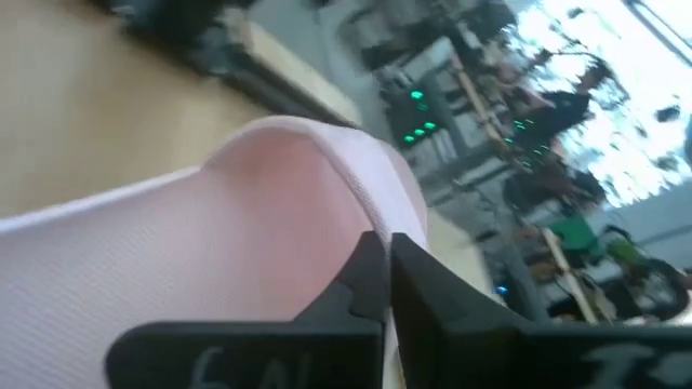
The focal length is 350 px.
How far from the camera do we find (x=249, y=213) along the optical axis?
6.24 inches

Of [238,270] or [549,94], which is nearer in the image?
[238,270]

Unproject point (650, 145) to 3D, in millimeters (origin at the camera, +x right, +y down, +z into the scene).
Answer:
(2786, -441, 3188)

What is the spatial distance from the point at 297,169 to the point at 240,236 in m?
0.039

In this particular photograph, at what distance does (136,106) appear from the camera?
1.071ft

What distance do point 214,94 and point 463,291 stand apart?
41.7 centimetres

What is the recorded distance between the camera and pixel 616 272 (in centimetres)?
275.7

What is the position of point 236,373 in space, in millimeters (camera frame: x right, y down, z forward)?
(-11, 18, 36)

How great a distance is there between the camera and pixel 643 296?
2.658 m

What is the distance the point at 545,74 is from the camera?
11.316 ft

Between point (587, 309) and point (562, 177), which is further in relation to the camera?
point (562, 177)

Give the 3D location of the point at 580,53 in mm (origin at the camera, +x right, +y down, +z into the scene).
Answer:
(2254, -1346, 3352)

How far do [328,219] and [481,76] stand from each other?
386.7 cm

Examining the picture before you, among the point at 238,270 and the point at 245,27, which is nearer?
the point at 238,270

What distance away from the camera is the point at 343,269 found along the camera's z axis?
7.7cm

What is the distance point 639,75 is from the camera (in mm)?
3216

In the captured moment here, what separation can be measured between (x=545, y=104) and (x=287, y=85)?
11.344ft

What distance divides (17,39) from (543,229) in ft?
10.815

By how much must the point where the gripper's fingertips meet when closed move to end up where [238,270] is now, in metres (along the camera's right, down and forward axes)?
(-0.056, 0.014, 0.041)

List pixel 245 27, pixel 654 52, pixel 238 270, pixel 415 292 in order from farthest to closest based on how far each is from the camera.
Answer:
pixel 654 52 → pixel 245 27 → pixel 238 270 → pixel 415 292

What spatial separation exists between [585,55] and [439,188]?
186.1cm

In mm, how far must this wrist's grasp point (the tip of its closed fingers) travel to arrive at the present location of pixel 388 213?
14

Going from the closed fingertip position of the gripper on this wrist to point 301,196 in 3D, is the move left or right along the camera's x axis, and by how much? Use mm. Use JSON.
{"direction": "left", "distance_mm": 30}

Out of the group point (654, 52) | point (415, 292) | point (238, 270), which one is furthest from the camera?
point (654, 52)

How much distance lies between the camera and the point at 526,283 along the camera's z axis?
2696 mm

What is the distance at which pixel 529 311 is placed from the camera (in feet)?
8.282

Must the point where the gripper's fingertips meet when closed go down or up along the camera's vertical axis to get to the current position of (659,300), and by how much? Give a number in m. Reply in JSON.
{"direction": "down", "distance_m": 0.784}
